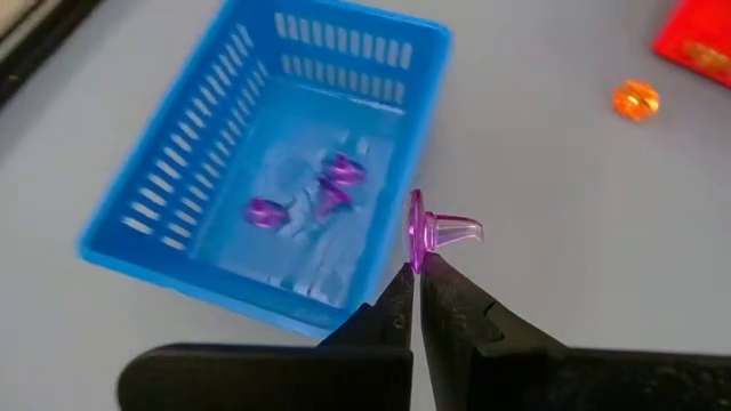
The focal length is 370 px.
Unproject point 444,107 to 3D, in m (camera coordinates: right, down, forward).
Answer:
(0.046, -0.062, 0.225)

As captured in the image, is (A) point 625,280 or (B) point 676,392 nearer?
(B) point 676,392

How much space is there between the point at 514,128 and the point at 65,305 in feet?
0.855

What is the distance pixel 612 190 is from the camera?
0.207 metres

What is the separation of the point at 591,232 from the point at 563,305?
44 mm

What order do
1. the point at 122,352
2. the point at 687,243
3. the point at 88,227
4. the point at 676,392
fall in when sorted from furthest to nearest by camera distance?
1. the point at 687,243
2. the point at 122,352
3. the point at 88,227
4. the point at 676,392

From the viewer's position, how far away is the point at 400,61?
19.4cm

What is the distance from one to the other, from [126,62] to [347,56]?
150mm

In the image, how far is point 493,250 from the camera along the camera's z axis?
0.194 metres

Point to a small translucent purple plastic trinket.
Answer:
(438, 233)

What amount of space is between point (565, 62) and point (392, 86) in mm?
121

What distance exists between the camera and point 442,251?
194 millimetres

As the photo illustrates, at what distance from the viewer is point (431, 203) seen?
203 mm

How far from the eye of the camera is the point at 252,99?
21.2 cm

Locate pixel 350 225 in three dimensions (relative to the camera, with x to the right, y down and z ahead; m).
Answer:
(-0.010, 0.008, 0.196)

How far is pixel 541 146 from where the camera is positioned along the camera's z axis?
216 millimetres

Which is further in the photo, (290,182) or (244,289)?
(290,182)

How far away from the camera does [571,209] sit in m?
0.203
